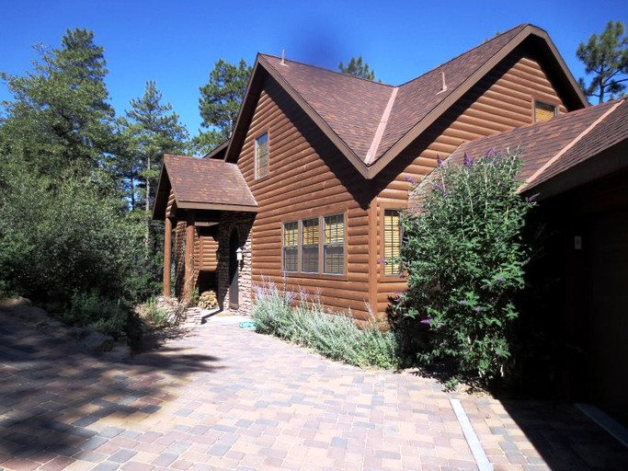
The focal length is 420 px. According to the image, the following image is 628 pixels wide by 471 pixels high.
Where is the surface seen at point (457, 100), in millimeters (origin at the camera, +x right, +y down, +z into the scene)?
(3214, -3018, 9391)

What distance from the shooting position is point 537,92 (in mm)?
11047

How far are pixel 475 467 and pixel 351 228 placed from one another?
5.57m

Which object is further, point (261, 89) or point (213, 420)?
point (261, 89)

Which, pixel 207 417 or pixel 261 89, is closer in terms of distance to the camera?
pixel 207 417

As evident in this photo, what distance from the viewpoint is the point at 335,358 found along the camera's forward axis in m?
7.61

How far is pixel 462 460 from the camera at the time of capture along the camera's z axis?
3.72m

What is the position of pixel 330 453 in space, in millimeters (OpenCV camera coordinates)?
(151, 1987, 3830)

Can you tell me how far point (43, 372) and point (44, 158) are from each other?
23.7m

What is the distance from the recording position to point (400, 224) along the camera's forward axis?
6.53 metres

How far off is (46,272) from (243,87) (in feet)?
88.9

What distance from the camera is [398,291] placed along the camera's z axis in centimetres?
818

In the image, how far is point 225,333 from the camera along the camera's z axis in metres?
10.3

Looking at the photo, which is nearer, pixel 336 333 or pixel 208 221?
pixel 336 333

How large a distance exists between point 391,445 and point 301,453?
882 mm

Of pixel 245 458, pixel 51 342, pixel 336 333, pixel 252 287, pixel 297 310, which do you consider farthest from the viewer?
pixel 252 287

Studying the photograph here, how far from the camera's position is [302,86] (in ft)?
35.9

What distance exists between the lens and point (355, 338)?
25.1 feet

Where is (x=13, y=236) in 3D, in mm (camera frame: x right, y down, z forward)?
(-6204, 28, 8648)

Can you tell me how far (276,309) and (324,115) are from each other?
465cm

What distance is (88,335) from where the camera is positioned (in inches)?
273

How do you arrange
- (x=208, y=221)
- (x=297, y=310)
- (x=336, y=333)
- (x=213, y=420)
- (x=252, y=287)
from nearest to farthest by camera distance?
(x=213, y=420) < (x=336, y=333) < (x=297, y=310) < (x=252, y=287) < (x=208, y=221)

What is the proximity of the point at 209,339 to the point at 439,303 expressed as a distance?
5.60m
